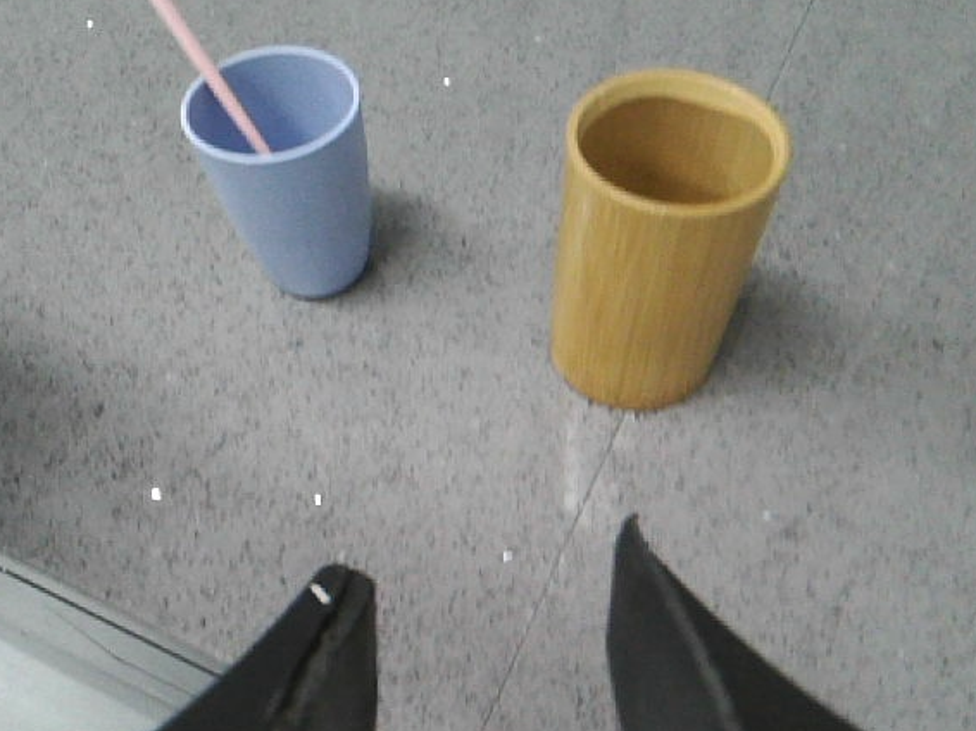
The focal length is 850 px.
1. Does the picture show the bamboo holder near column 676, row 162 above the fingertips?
Yes.
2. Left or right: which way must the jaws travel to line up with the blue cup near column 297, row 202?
Left.
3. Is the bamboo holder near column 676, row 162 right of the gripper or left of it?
Right.
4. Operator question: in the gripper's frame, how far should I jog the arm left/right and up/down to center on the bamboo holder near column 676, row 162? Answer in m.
Right: 0.082 meters, then up: 0.034 meters.
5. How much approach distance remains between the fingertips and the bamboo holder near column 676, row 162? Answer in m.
Approx. 0.274 meters.
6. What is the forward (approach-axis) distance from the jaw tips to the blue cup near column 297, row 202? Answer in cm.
Approx. 28.1 centimeters.
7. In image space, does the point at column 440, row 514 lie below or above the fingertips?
Above.
